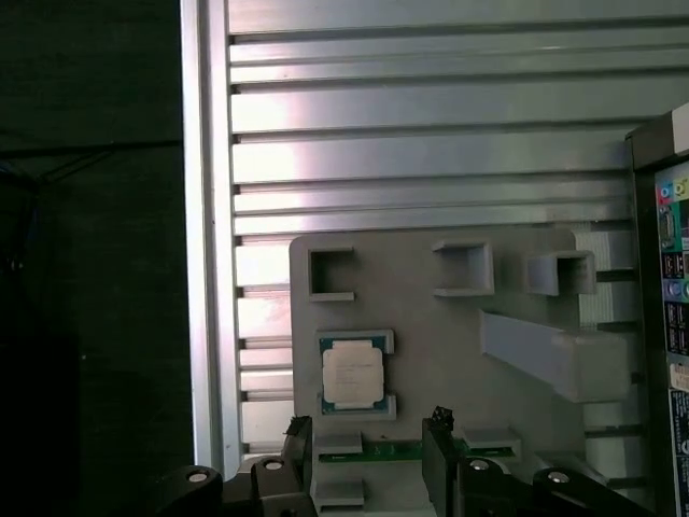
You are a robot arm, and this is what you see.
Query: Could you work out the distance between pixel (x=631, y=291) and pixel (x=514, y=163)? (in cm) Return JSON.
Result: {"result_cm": 13.4}
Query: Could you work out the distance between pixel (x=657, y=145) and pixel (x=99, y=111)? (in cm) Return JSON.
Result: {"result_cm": 132.2}
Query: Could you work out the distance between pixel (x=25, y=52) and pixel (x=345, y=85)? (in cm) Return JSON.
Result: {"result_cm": 134.1}
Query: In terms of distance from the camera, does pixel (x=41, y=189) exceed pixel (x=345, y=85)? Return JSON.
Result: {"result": true}
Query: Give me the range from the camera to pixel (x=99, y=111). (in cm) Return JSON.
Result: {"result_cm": 119.0}
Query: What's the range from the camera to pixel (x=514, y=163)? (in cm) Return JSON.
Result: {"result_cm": 33.0}
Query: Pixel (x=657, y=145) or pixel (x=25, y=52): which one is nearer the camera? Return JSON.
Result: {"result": "pixel (x=657, y=145)"}
